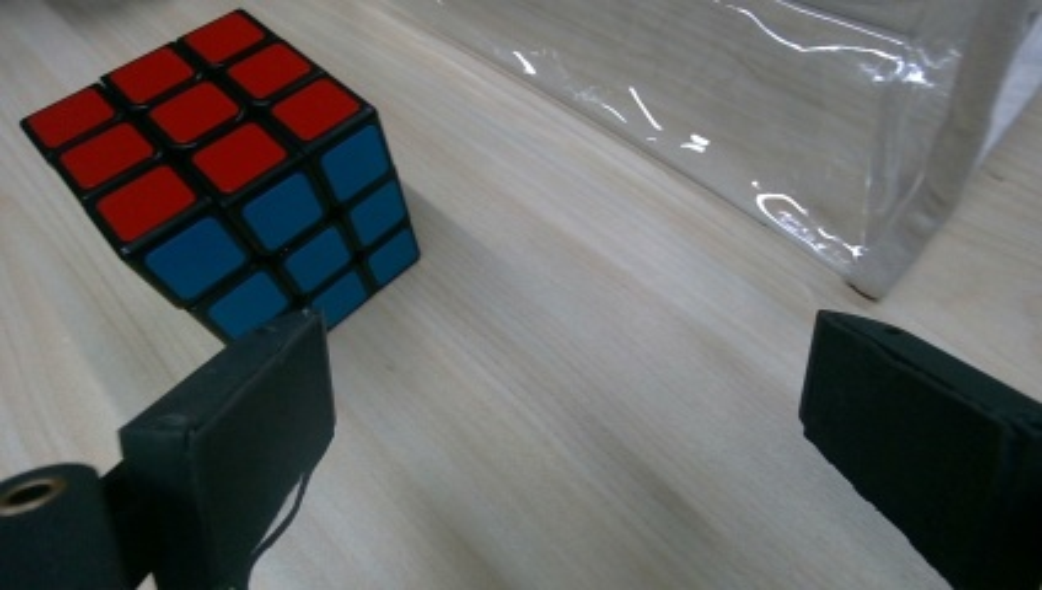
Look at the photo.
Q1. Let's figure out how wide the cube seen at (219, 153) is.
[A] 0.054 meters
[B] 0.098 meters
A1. [A]

